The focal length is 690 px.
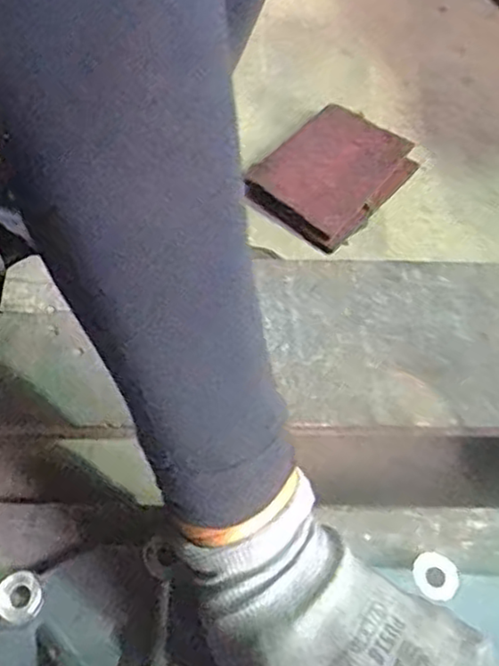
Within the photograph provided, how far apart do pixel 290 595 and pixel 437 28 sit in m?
0.775

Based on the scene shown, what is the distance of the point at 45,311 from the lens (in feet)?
1.443

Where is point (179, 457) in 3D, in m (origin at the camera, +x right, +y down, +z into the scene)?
(-0.029, 0.050, 0.281)

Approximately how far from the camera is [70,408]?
0.413 meters

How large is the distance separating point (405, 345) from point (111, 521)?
0.216 m

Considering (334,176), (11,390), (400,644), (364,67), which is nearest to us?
(400,644)

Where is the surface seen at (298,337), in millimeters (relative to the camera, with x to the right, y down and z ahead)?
(31, 2, 458)

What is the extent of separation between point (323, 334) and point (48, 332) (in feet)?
0.589

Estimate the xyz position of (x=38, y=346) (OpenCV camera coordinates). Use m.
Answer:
(-0.135, 0.009, 0.429)

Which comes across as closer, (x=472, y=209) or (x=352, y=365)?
(x=352, y=365)

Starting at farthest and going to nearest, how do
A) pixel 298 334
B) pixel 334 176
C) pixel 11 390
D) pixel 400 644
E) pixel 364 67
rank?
1. pixel 364 67
2. pixel 334 176
3. pixel 298 334
4. pixel 11 390
5. pixel 400 644

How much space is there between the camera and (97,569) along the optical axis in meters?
0.363

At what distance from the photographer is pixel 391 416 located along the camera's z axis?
1.438ft

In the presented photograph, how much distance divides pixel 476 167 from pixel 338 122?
151 millimetres

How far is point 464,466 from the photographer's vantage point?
560 mm

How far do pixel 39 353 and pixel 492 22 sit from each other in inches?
28.67

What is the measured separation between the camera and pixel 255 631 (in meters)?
0.289

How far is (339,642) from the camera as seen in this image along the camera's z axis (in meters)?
0.286

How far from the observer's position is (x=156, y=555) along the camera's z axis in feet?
1.208

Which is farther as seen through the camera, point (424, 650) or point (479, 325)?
point (479, 325)

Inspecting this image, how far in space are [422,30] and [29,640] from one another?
829 millimetres

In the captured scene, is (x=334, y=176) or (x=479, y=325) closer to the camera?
(x=479, y=325)

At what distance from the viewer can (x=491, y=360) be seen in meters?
0.463
